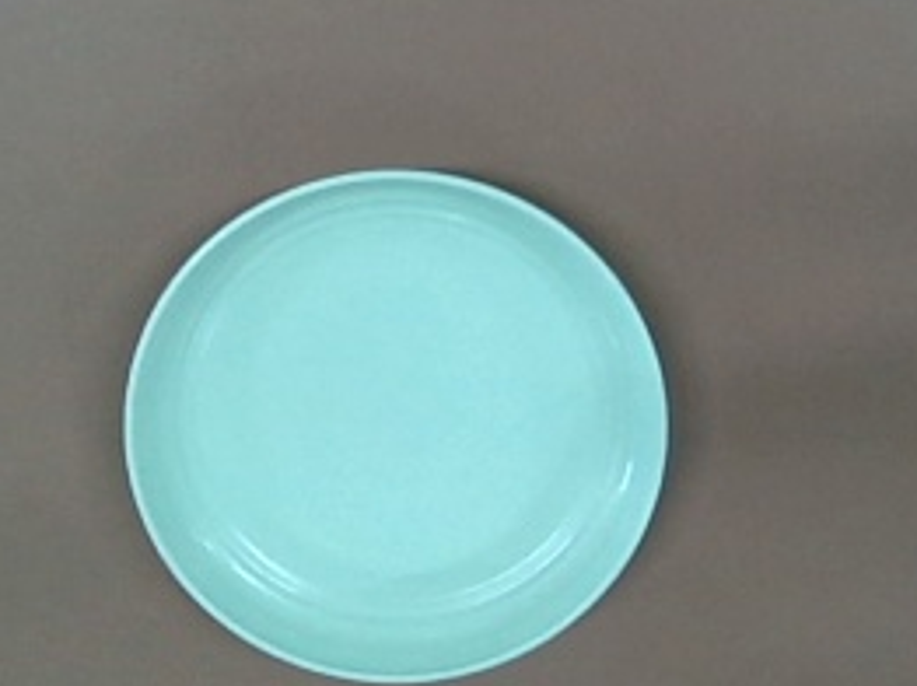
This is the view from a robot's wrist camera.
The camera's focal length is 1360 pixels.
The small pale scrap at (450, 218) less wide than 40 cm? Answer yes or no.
The camera can't see the small pale scrap from here.
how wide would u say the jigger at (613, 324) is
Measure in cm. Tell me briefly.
I can't tell, because I don't see any jigger.
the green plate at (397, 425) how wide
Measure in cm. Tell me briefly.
Somewhere near 19.9 cm.
